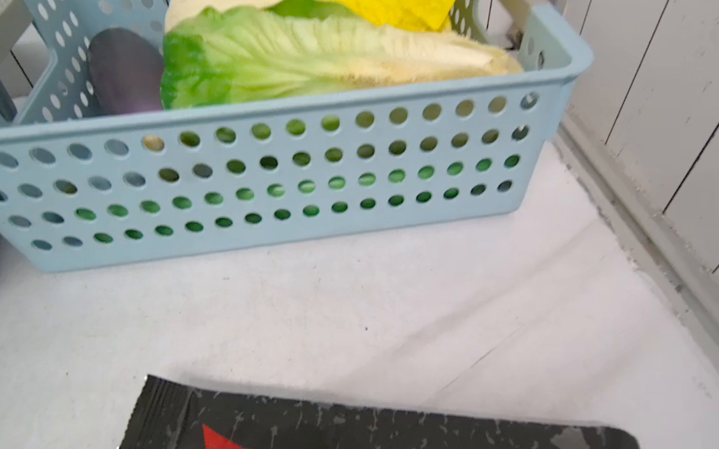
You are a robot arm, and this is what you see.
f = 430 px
<question>depth of point (74, 20)
Measure in millimetres.</question>
<answer>334 millimetres or so.</answer>
<question>From this vantage point, how far off is point (143, 27)? Measure in millimetres.</question>
<answer>Roughly 350 millimetres.</answer>
<question>Is point (470, 102) less than 100 millimetres out from the lens?</question>
<answer>no</answer>
<question>Point (282, 420) is how far from the camera? Measure in millimetres.</question>
<answer>159 millimetres or so.</answer>
<question>does point (657, 421) sit further than 100 millimetres away from the lens</question>
<answer>yes</answer>
<question>Range to point (383, 260)? Measure in millimetres.</question>
<answer>230 millimetres.</answer>
<question>Please report the distance between the lens and point (149, 390). Measure in millimetres.</question>
<answer>170 millimetres or so.</answer>
<question>What distance separates point (74, 20) from point (149, 390)? Measure in millimetres.</question>
<answer>Estimated: 280 millimetres.</answer>
